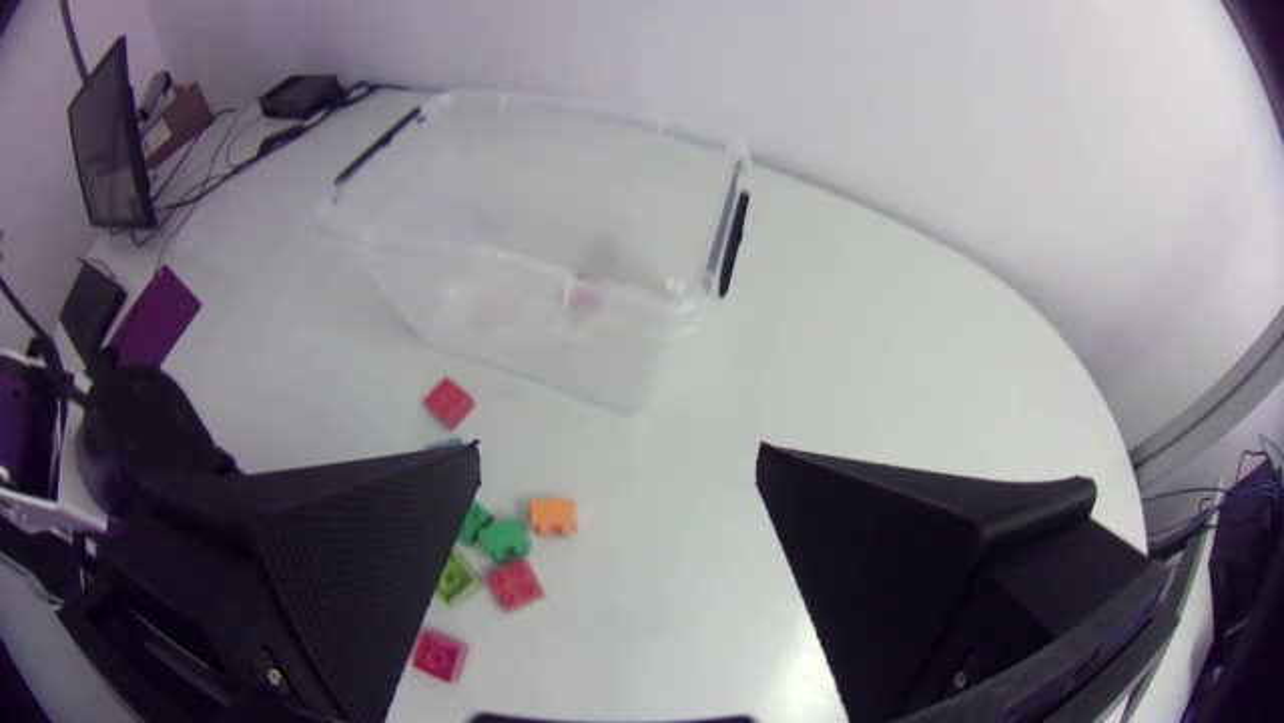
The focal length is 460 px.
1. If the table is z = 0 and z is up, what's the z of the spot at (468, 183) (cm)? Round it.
9 cm
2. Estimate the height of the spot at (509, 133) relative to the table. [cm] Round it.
15 cm
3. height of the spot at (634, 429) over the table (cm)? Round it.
0 cm
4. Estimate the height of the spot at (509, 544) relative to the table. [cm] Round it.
3 cm
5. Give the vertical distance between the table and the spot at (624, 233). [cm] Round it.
6 cm
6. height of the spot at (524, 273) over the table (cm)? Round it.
18 cm
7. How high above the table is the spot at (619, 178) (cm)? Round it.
12 cm
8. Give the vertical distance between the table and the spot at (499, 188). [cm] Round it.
9 cm
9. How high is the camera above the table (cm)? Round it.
35 cm
